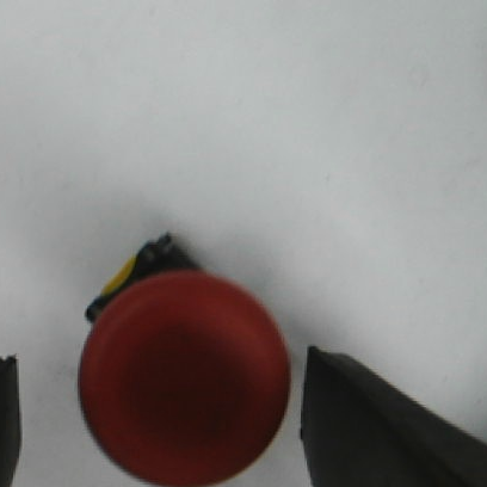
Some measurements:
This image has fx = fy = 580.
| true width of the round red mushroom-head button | 3.8 centimeters |
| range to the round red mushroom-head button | 10.3 centimeters |
